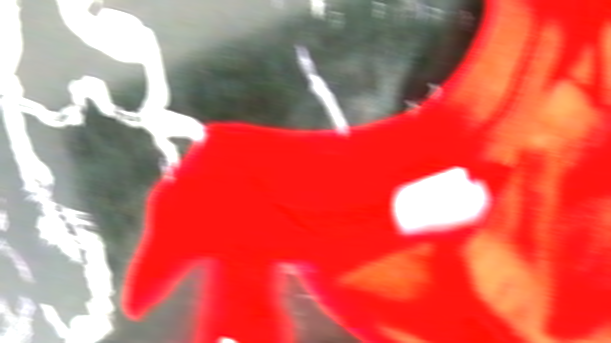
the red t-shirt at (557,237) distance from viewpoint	16cm
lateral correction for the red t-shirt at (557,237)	8cm right
